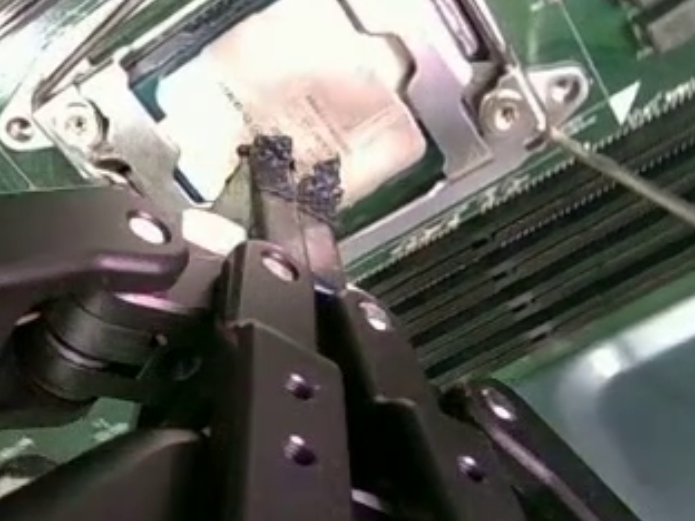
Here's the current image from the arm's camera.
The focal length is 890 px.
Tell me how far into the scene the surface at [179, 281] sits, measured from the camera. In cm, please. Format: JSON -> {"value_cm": 11.5}
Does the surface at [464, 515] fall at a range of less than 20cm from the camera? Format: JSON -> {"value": true}
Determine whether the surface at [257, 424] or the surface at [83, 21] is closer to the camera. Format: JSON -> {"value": "surface at [257, 424]"}
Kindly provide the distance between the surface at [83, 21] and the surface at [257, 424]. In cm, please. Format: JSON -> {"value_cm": 10.8}
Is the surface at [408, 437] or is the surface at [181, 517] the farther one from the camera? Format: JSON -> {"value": "surface at [408, 437]"}
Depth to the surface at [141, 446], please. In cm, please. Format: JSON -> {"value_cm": 8.1}
